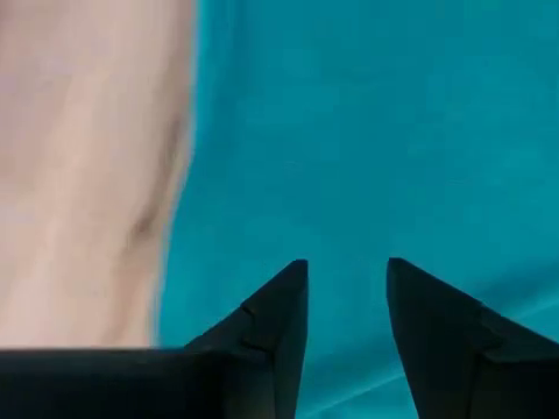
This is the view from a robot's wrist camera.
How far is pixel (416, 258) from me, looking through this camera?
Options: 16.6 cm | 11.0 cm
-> 16.6 cm
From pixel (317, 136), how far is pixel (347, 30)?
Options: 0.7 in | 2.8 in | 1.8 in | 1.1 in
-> 1.8 in
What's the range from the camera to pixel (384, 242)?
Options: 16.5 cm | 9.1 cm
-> 16.5 cm
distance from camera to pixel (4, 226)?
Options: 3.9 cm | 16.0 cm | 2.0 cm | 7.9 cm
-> 16.0 cm
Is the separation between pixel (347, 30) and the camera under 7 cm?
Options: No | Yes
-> No
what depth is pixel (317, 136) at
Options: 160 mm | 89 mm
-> 160 mm
